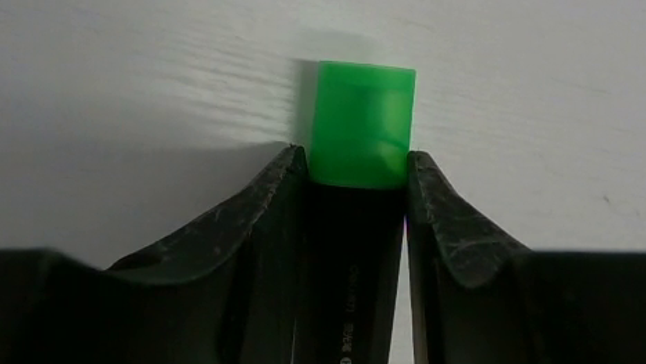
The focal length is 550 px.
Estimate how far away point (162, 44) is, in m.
0.135
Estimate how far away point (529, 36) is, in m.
0.189
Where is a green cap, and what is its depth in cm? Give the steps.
Pixel: (361, 137)
Opposite edges: (356, 187), (367, 66)
Apparent size = sqrt((367 - 356)^2 + (187 - 66)^2) = 121 px
True size ≈ 3.1 cm
Depth = focal length * true size / apparent size = 550 * 3.1 / 121 = 14.1 cm
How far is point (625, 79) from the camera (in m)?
0.211
